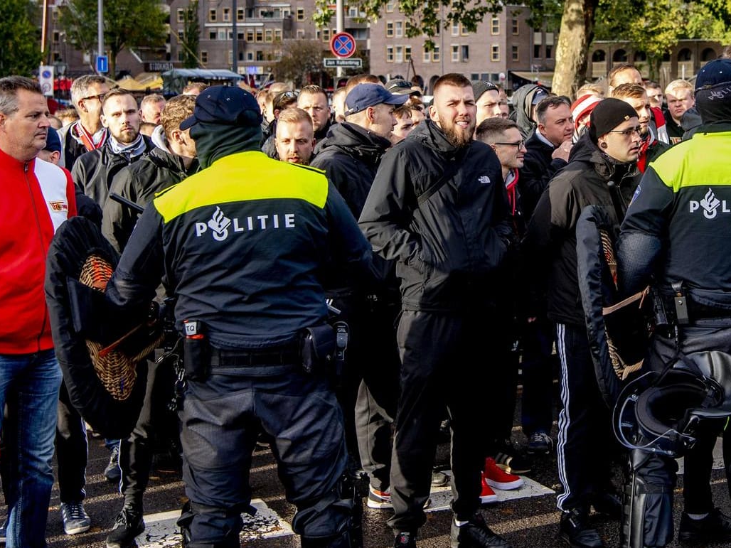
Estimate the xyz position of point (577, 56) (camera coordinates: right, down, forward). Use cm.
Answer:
(502, -517, 2431)

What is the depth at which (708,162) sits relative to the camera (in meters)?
4.61

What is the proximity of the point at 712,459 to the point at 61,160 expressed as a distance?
5724 mm

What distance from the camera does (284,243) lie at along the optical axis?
396cm

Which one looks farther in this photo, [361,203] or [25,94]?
[361,203]

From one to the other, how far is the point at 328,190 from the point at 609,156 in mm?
1964

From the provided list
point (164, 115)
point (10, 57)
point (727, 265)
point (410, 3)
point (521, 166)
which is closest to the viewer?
point (727, 265)

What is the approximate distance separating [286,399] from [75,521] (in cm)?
227

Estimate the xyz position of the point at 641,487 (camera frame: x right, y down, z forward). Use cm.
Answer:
(123, 96, 458)

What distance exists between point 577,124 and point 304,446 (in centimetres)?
368

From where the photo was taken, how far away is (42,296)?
473 cm

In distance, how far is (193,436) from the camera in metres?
3.98

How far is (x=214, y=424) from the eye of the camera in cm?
394

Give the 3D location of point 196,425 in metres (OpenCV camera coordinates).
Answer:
(-0.65, 0.59, 3.98)

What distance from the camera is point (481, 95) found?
25.8 feet

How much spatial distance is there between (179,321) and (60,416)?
6.45ft

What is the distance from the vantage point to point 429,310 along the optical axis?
5144 millimetres

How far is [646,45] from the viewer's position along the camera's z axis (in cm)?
5650

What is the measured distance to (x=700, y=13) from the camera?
38.7m

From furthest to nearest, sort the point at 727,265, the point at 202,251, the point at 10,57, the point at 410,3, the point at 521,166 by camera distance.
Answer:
1. the point at 10,57
2. the point at 410,3
3. the point at 521,166
4. the point at 727,265
5. the point at 202,251

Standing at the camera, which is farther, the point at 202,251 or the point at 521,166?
the point at 521,166

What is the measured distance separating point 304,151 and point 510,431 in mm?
2306

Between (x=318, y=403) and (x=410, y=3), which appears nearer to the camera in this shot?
(x=318, y=403)
